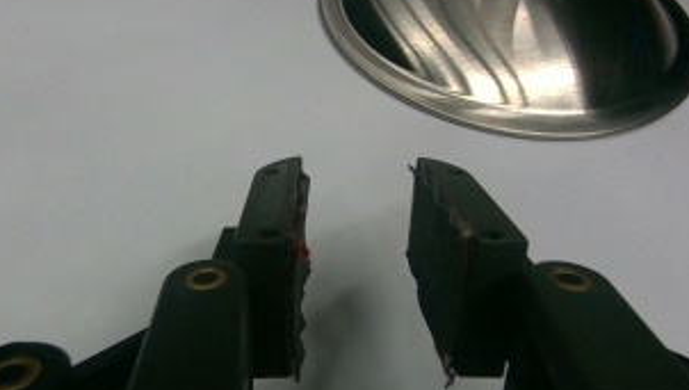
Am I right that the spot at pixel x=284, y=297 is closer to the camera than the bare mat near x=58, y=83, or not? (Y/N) Y
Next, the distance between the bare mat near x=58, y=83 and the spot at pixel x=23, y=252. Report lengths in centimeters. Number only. 6.7
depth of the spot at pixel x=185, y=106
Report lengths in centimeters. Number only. 15.9
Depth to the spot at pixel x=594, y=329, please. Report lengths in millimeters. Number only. 60
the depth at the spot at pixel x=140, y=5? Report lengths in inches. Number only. 7.5
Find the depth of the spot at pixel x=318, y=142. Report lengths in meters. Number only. 0.153
